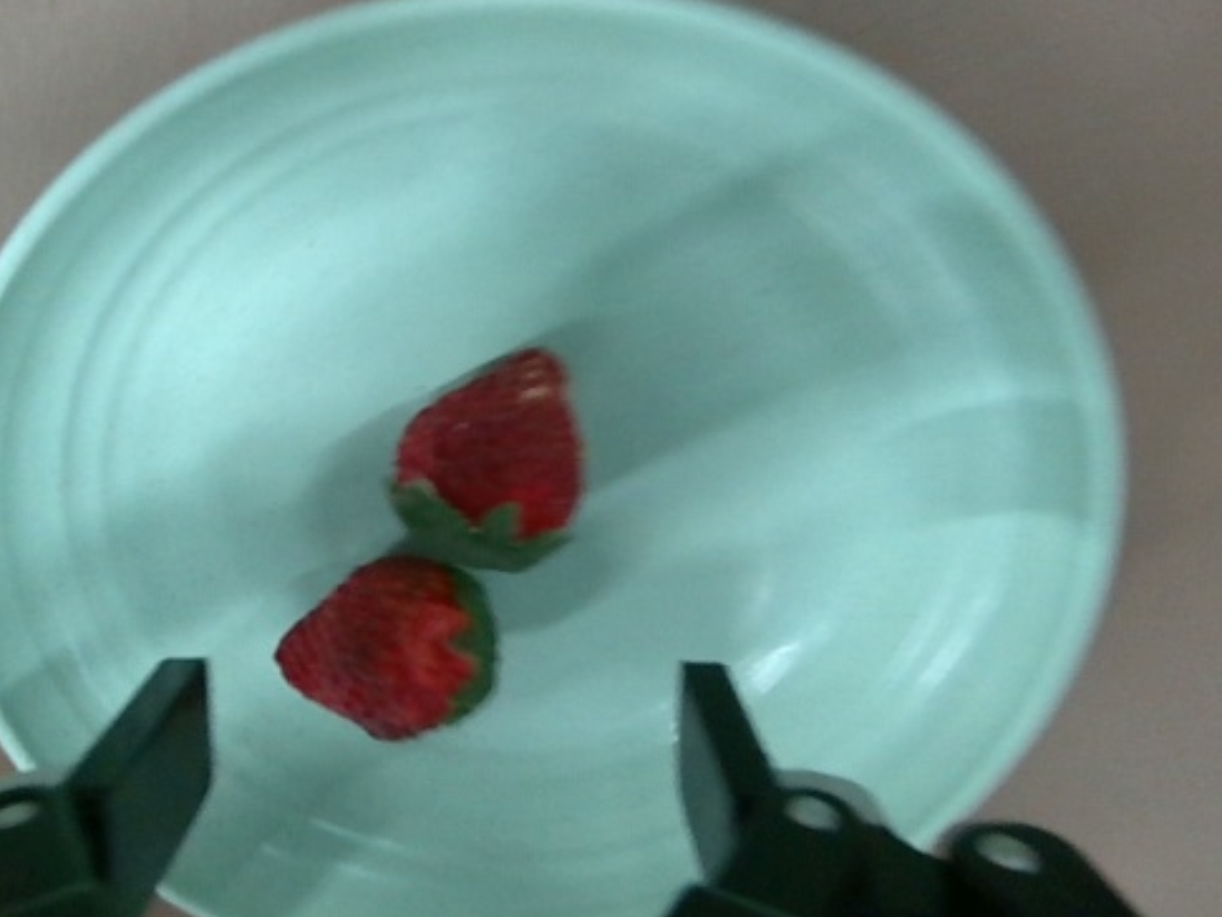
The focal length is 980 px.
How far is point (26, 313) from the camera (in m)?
0.15
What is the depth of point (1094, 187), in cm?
16.7
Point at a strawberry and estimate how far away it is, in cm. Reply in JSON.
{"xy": [394, 651], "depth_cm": 16.6}
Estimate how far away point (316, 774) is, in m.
0.20
